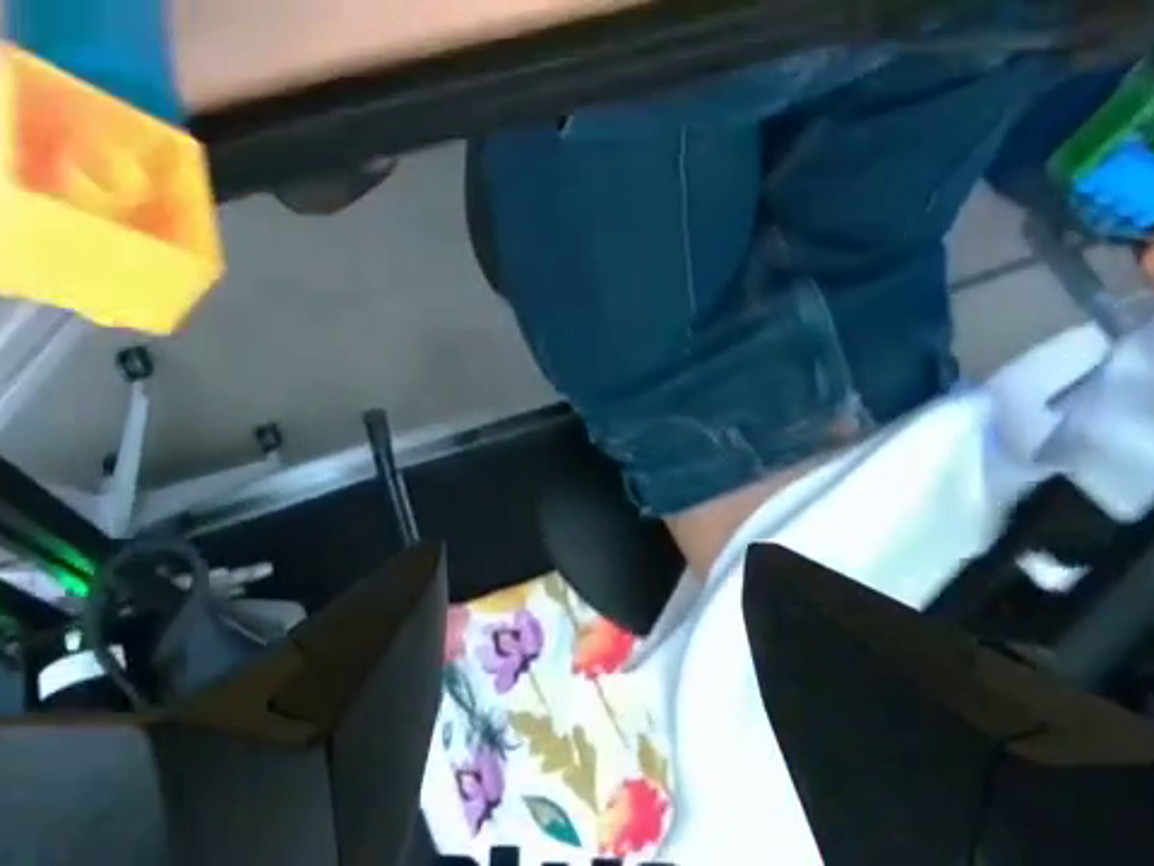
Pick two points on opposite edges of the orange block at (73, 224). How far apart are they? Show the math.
True size: about 3.6 cm
Edge pixels: (37, 298), (131, 109)
Apparent size = sqrt((131 - 37)^2 + (298 - 109)^2) = 211 px
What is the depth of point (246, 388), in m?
1.531
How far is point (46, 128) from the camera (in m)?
0.119
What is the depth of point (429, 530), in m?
1.954
